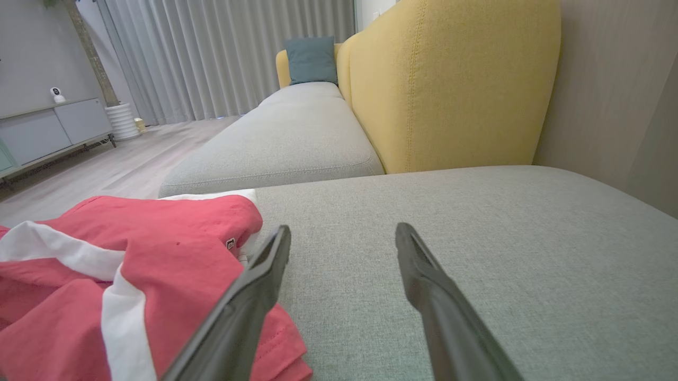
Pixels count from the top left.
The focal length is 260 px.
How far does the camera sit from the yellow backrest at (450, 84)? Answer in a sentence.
The z-distance from the camera to the yellow backrest at (450, 84) is 46.9 cm.
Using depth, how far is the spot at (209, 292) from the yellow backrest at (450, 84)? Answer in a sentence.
Between the spot at (209, 292) and the yellow backrest at (450, 84), the distance is 50.8 cm.
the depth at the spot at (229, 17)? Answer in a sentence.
The spot at (229, 17) is at a depth of 300.7 cm.
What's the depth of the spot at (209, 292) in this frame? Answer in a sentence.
The z-distance from the camera to the spot at (209, 292) is 13.7 cm.
